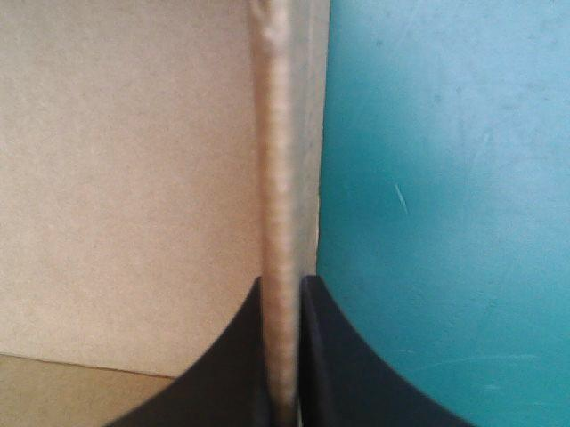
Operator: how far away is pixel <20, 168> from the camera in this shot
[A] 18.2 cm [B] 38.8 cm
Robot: [A] 18.2 cm
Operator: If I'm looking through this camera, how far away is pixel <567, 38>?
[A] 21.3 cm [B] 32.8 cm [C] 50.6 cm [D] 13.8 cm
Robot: [D] 13.8 cm
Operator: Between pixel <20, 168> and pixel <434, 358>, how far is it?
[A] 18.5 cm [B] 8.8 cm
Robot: [A] 18.5 cm
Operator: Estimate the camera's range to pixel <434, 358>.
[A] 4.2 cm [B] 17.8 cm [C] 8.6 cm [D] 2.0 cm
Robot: [B] 17.8 cm
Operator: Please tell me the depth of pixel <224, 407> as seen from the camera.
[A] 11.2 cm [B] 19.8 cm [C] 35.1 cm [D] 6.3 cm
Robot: [D] 6.3 cm
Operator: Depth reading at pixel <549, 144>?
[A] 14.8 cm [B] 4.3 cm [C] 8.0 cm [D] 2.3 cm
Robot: [A] 14.8 cm
